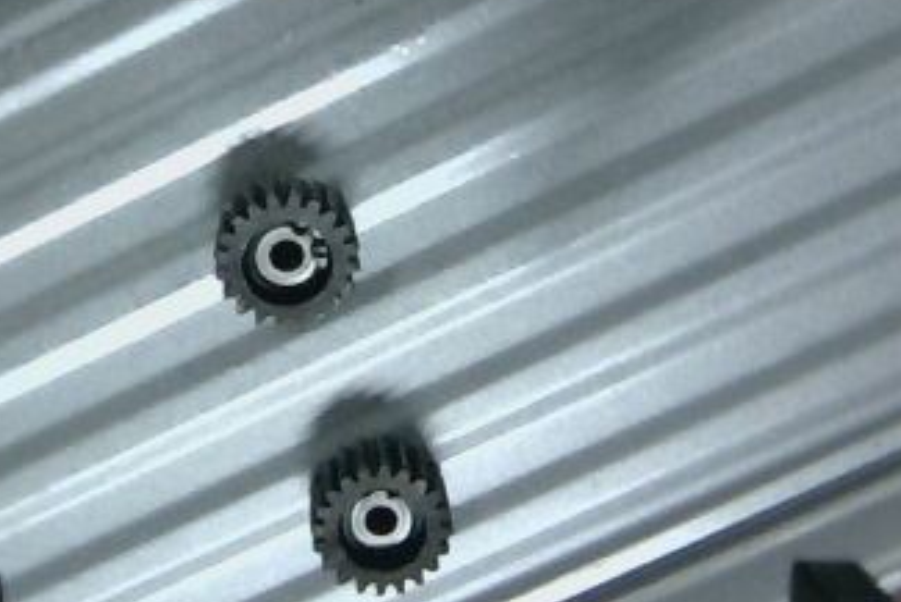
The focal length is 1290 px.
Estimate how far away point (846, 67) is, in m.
0.195
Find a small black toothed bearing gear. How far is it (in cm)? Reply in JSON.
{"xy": [383, 522], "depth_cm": 20.3}
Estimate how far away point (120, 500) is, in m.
0.208
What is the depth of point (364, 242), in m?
0.200
